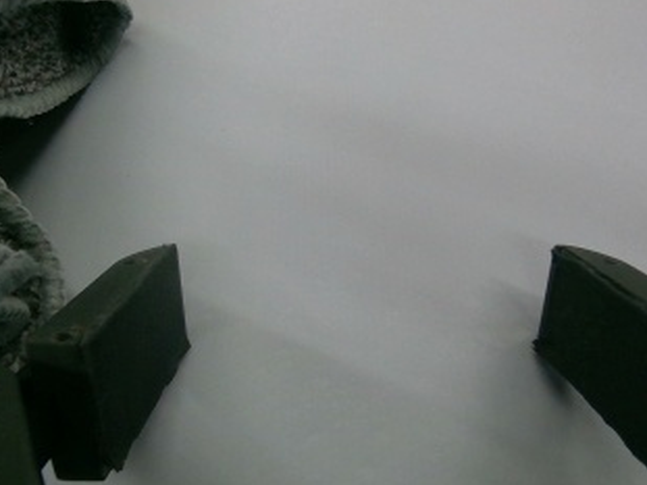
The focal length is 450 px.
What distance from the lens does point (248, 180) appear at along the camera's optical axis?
0.135m

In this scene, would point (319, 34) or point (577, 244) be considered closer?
point (577, 244)

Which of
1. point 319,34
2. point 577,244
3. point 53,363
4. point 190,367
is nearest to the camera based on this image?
point 53,363

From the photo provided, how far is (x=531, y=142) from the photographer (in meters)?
0.131

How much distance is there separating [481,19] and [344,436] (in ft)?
0.456

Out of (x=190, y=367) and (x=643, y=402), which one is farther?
(x=190, y=367)

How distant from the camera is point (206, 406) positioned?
11.1cm

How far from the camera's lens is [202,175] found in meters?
0.137

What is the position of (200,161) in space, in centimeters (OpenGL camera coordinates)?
(-3.8, 2.5, -13.9)

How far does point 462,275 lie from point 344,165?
4.7cm

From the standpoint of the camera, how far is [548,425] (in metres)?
0.105

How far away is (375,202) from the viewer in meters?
0.128

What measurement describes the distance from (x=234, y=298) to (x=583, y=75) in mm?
129

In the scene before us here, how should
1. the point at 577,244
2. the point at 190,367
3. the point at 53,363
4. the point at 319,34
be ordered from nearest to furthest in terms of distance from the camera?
the point at 53,363
the point at 190,367
the point at 577,244
the point at 319,34

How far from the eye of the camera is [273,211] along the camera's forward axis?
13.1 cm

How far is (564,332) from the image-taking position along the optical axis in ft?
0.272

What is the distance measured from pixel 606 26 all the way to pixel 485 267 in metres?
0.100

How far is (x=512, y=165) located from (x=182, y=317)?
9.7 centimetres

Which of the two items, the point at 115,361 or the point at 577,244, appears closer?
the point at 115,361

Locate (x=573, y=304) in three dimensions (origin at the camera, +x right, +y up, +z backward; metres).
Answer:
(0.045, -0.011, -0.081)

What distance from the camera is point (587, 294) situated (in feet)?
0.253

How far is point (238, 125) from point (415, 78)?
0.059 metres

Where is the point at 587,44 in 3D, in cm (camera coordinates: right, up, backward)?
(8.8, 6.6, -15.0)
